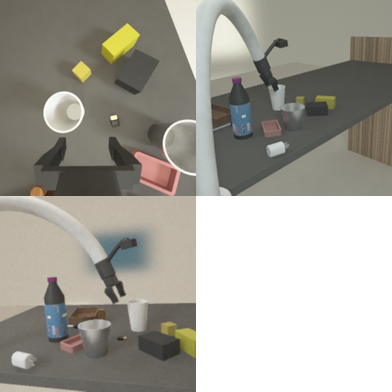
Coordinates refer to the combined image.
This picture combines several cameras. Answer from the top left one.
In this image, the depth of the block at pixel (x=82, y=71) is roughly twenty-four centimetres.
The plug at pixel (x=114, y=121) lies at roughly twenty-five centimetres from the camera.
Comparing pixel (x=181, y=57) and the cup at pixel (x=186, y=145), the more distant object is pixel (x=181, y=57).
In camera coordinates, the cylinder at pixel (x=38, y=191) has a depth of nineteen centimetres.
From the viewpoint of this photo, the tray at pixel (x=157, y=172) is twenty-four centimetres away.
